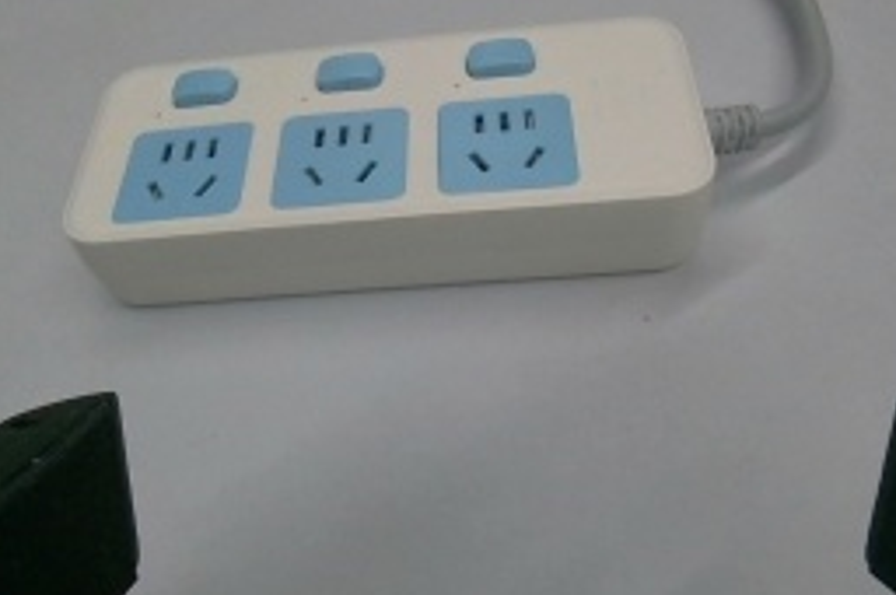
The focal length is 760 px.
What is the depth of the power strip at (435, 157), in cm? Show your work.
Physical size ≈ 16.3 cm
Opposite edges: (79, 181), (708, 140)
Apparent size = √((708 - 79)² + (181 - 140)²) = 630 px
Depth = focal length × physical size / apparent size = 760 × 16.3 / 630 = 19.7 cm
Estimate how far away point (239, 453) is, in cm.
18.8
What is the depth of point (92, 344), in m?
0.211
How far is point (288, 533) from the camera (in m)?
0.176
